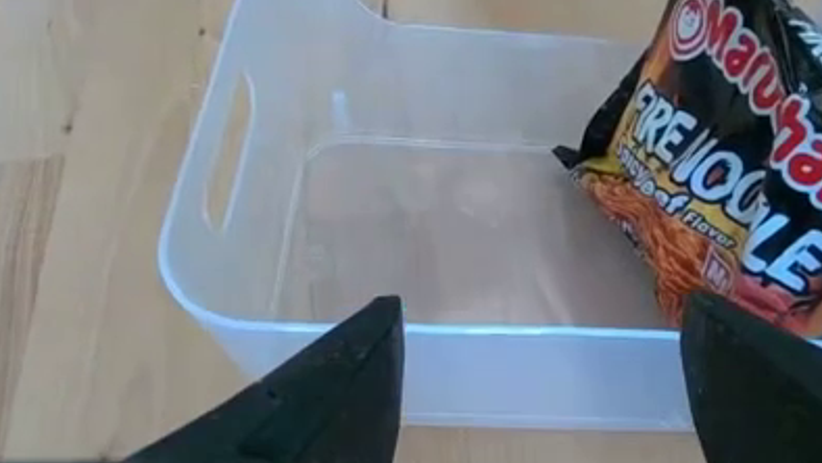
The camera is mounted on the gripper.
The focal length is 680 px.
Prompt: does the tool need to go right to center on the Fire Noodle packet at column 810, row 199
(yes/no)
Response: Yes

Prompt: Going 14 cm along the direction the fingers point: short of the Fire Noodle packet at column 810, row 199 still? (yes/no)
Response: No

